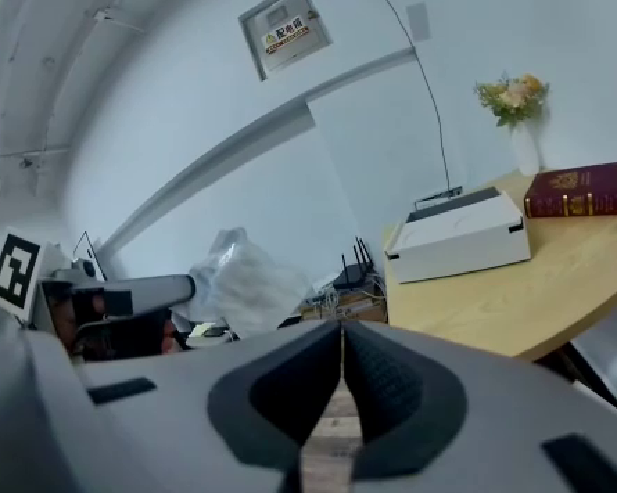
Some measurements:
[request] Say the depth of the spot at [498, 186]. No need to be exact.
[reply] 49 cm
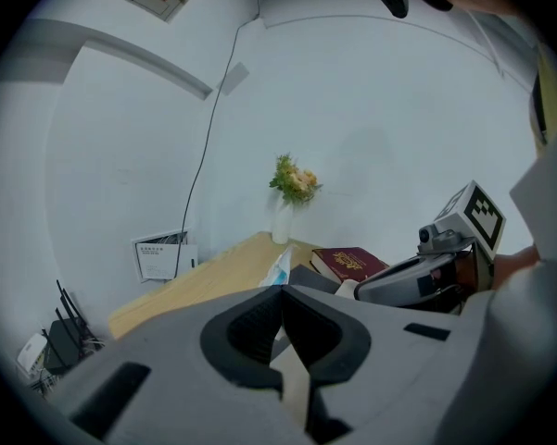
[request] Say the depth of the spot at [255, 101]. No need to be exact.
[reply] 56 cm
